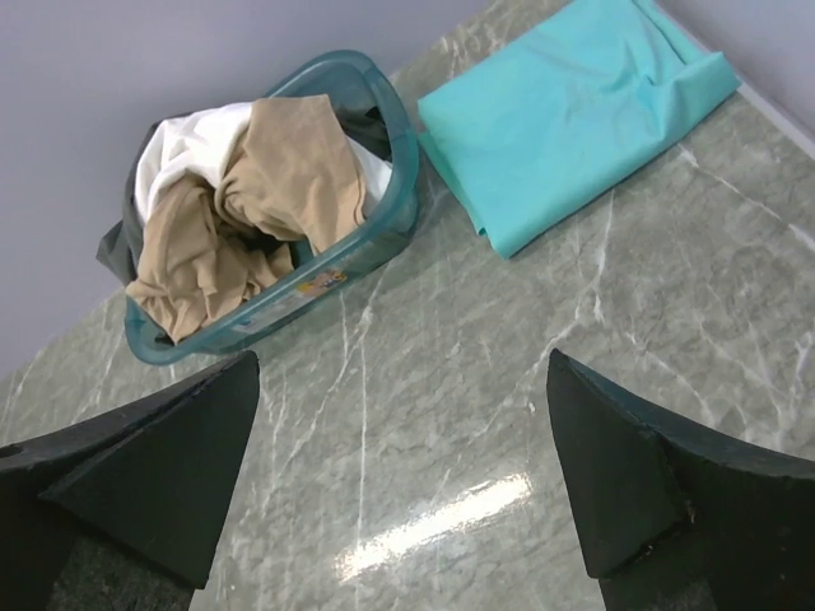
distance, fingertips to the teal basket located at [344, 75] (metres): 0.444
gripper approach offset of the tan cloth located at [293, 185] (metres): 0.272
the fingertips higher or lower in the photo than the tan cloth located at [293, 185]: lower
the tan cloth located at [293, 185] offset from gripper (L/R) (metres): 0.104 left
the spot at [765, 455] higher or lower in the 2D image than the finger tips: lower
